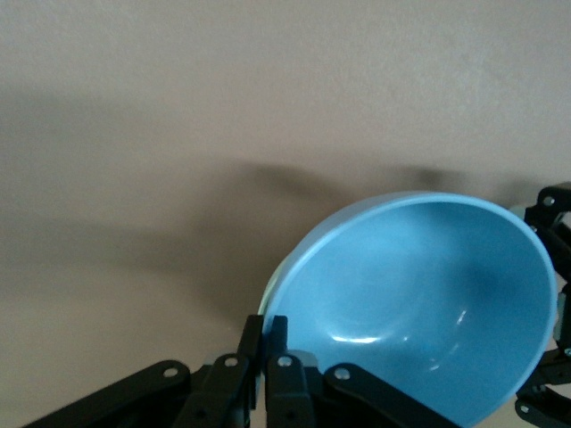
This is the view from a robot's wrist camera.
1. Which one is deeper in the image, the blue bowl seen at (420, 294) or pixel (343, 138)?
pixel (343, 138)
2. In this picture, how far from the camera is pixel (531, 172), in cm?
26.9 cm
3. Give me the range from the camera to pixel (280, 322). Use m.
0.152 m
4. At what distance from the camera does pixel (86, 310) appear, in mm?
268 mm
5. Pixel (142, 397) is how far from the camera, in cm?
9.9 cm
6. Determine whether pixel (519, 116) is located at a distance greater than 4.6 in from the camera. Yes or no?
yes
